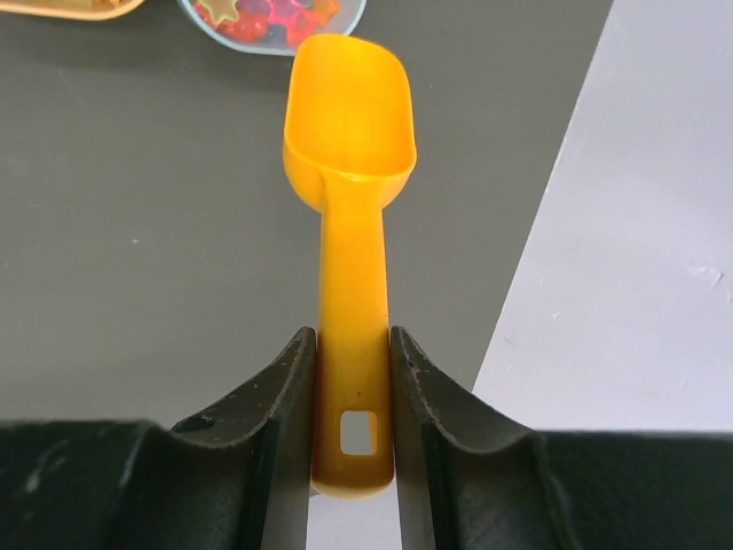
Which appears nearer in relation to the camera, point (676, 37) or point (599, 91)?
point (676, 37)

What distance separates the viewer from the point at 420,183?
381 millimetres

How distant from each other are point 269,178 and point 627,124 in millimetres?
304

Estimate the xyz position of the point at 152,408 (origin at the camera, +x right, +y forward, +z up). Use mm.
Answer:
(-176, 368, -107)

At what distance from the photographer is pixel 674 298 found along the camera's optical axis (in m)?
0.360

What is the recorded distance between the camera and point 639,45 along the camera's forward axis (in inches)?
14.36

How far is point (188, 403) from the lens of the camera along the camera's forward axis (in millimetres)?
382

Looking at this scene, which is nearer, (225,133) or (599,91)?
(225,133)

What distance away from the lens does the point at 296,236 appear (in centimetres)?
35.1

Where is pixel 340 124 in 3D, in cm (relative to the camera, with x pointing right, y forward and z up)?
(-0.9, 15.9, 5.5)

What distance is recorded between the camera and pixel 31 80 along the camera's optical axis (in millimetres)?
232

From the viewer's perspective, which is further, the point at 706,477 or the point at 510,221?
the point at 510,221

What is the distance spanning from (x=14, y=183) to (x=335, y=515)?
0.504 metres

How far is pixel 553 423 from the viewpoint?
0.475 m

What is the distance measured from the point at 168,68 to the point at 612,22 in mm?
363

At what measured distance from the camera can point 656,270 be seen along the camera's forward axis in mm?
370

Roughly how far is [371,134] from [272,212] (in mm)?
185

